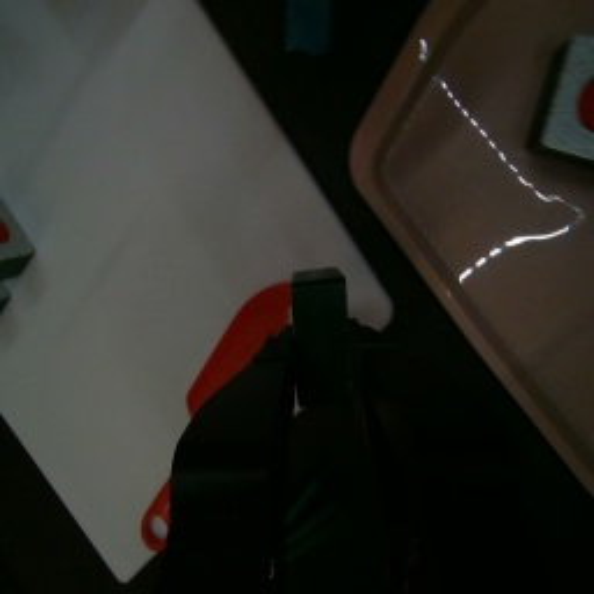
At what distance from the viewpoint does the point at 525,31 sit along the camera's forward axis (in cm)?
18.5

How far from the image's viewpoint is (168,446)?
0.885 feet

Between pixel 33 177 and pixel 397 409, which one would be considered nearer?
pixel 397 409

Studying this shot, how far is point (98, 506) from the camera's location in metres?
0.296

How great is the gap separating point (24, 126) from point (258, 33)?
18.5cm

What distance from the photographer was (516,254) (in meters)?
0.199

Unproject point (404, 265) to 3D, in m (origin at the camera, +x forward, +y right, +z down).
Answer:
(0.213, 0.062, -0.014)

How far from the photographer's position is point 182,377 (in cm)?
25.9

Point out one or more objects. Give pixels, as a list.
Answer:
- red knife [233,372]

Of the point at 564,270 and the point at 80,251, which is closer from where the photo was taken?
the point at 564,270

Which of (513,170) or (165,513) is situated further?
(165,513)

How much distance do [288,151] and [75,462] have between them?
0.840 ft

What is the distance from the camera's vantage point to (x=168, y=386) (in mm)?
263

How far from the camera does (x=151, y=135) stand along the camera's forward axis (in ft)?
0.790

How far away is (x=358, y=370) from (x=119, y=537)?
10.82 inches

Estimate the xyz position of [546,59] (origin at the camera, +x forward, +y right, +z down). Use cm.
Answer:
(18.4, 12.7, -9.2)

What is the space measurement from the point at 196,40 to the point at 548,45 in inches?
7.79

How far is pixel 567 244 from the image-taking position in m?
0.193
